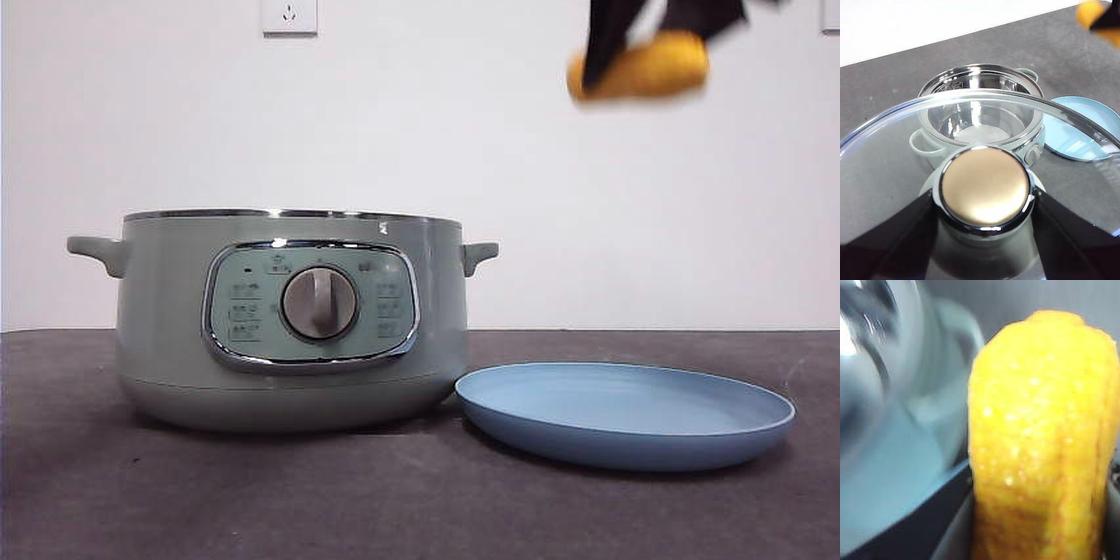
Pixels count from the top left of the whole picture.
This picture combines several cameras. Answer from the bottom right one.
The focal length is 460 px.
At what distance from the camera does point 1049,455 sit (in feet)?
0.322

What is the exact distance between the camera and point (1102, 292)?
0.399m

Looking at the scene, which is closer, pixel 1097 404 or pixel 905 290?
pixel 1097 404

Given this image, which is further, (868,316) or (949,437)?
(868,316)

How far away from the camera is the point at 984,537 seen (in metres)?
0.109

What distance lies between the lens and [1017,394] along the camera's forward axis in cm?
10.2

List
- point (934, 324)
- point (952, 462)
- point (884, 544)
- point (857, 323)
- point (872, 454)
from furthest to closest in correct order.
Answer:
point (857, 323)
point (952, 462)
point (934, 324)
point (872, 454)
point (884, 544)

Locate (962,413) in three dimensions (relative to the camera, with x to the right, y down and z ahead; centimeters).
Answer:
(-1.2, -0.5, 32.6)

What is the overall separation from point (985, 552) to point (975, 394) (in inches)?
1.43

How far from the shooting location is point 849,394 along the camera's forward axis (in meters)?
0.376

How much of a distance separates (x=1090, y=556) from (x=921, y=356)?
0.592ft

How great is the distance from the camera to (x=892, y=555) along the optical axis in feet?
0.277

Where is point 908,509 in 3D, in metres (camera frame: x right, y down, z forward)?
(-0.046, 0.059, 0.322)

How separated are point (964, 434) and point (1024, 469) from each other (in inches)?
9.79

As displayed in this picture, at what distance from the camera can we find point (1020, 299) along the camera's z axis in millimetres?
413

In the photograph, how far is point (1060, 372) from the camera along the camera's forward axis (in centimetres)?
10.2
